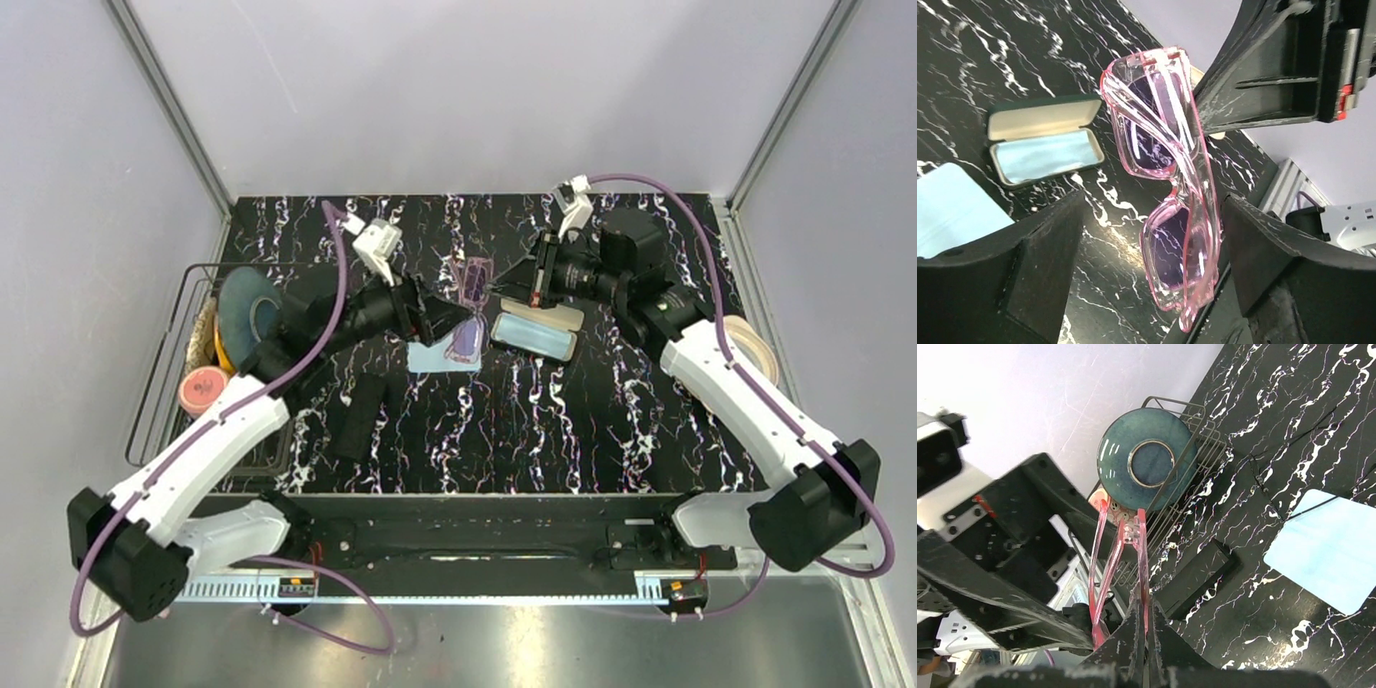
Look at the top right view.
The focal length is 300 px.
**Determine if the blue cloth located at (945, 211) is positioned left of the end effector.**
Yes

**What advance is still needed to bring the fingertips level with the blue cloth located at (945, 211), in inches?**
Approximately 4 in.

